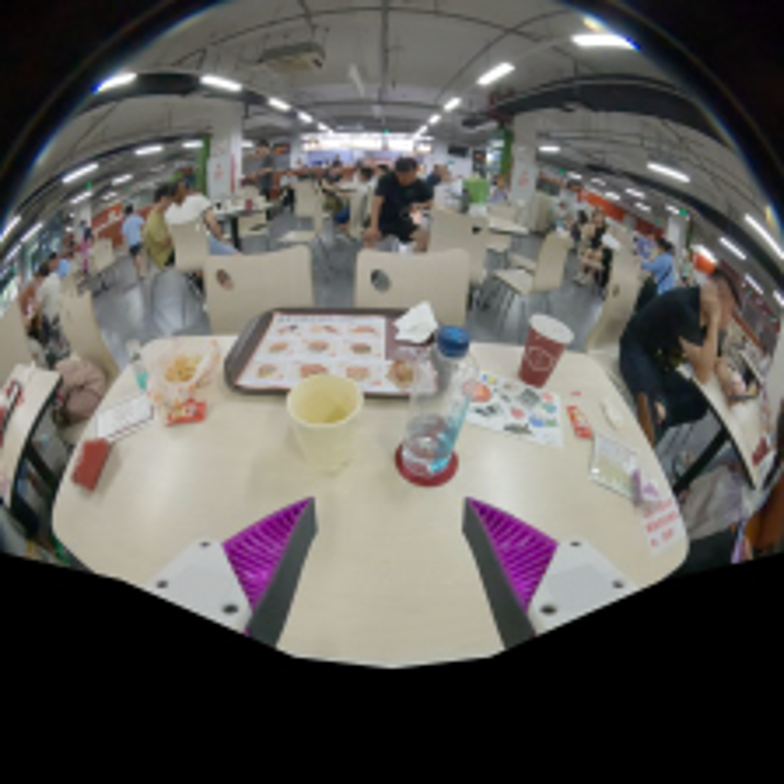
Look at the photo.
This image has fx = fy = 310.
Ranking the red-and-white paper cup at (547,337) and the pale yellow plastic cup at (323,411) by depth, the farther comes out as the red-and-white paper cup.
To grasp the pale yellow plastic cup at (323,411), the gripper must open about 7.1 centimetres.
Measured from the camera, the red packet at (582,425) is 49.6 centimetres away.
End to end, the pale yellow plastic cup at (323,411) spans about 11.8 centimetres.
